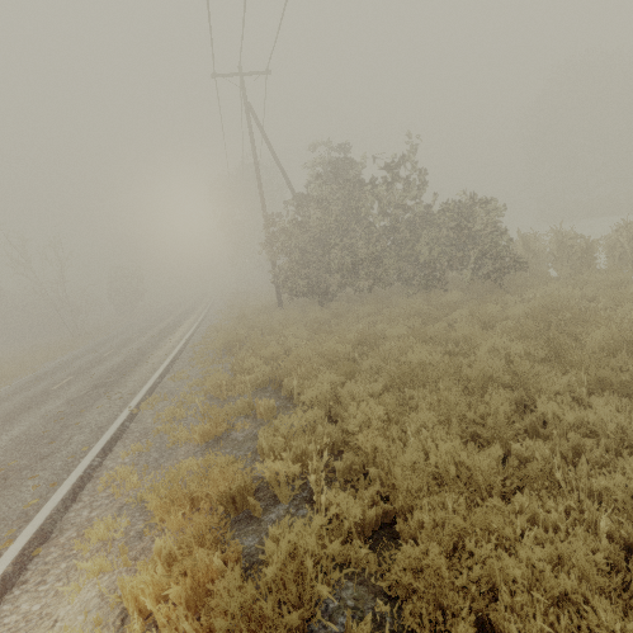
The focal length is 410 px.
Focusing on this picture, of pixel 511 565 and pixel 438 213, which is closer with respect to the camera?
pixel 511 565

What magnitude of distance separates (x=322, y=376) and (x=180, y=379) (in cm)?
502

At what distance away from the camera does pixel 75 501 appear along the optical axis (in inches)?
219

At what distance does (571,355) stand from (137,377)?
11.1 m

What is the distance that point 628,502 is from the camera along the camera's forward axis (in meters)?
3.47

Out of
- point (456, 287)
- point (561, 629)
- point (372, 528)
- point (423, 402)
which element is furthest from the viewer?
point (456, 287)

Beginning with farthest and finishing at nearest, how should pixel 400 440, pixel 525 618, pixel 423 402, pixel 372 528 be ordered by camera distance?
1. pixel 423 402
2. pixel 400 440
3. pixel 372 528
4. pixel 525 618

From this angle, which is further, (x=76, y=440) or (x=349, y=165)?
(x=349, y=165)

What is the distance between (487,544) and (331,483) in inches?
89.3

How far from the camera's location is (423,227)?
51.8 ft

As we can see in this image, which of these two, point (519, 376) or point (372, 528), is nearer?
point (372, 528)

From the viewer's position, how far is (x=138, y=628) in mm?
3019

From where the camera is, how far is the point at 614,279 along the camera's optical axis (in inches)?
410

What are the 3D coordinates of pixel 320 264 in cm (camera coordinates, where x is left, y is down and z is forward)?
(-12, -233, 1834)

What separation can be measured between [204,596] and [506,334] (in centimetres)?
687

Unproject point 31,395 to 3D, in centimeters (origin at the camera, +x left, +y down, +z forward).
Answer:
(926, 255, 1257)

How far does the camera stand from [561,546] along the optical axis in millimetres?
3067

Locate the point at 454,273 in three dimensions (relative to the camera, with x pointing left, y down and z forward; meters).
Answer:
(-6.38, -2.00, 19.39)

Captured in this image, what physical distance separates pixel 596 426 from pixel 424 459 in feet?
6.00

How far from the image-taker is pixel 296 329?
1384cm

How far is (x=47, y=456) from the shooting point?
279 inches

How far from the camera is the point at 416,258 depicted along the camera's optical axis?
57.7 feet
